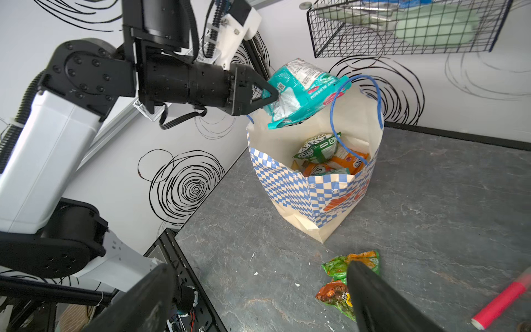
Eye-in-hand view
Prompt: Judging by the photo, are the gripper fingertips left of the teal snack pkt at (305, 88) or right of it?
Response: left

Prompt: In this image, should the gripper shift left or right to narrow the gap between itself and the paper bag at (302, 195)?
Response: right

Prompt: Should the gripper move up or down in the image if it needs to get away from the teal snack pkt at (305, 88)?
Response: down

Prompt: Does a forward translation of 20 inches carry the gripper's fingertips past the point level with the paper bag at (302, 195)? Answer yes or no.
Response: yes

